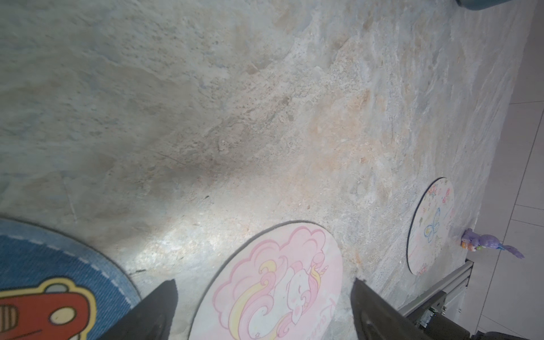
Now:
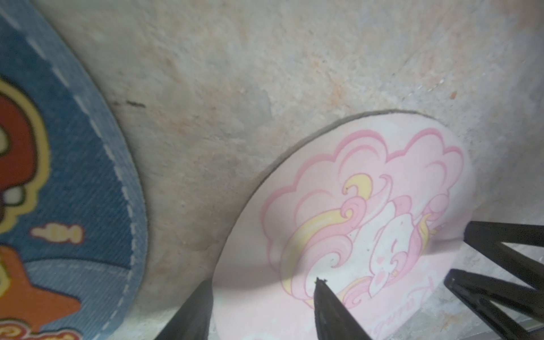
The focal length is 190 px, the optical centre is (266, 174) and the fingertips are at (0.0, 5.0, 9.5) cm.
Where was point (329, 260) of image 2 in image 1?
[261, 312]
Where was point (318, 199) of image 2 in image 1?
[245, 281]
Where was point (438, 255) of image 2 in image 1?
[330, 284]
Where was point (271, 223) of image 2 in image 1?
[219, 303]
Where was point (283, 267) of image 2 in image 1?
[231, 325]
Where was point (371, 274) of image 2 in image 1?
[291, 310]
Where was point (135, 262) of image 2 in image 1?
out of view
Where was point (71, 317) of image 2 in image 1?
out of view
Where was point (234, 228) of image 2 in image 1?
[197, 313]
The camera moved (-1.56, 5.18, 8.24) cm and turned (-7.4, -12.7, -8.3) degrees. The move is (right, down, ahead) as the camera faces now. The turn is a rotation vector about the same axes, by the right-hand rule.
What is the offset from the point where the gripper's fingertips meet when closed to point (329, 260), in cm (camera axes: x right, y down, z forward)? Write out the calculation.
In image 1: (261, 312)
Lens distortion: small
Without the rotation = (261, 312) rotated by (7.4, 12.7, 8.3) degrees = (285, 279)
Parallax in x = 285 − 329 = -44 px
Pixels from centre = 285 − 266 = 19 px
Depth = (focal length × move right − pixels from centre × move ahead) ÷ parallax = (190 × (-1.56) − 19 × 8.24) ÷ (-44) = (-296.4 − 156.56) ÷ (-44) = -452.96 ÷ (-44) = 10.3 cm
Right of the camera ≈ 3.4 cm
Down from the camera ≈ 4.3 cm
From the fingertips = (right, down, depth) − fingertips = (3.4, 4.3, 10.3) − (0.0, 5.0, 9.5) = (3.4, -0.7, 0.8) cm
Is that point where the fingertips would close? maybe
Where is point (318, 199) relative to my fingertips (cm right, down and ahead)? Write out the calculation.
In image 1: (245, 281)
Lens distortion: small, but non-square pixels can throw off triangulation
Depth by eye ≈ 9.2 cm
Right of the camera = (x − centre x) × depth ÷ focal length = (318 − 266) × 9.2 ÷ 190 = 2.5 cm
Down from the camera = (y − centre y) × depth ÷ focal length = (199 − 174) × 9.2 ÷ 190 = 1.2 cm
From the fingertips = (right, down, depth) − fingertips = (2.5, 1.2, 9.2) − (0.0, 5.0, 9.5) = (2.5, -3.8, -0.3) cm
Is that point where the fingertips would close? no
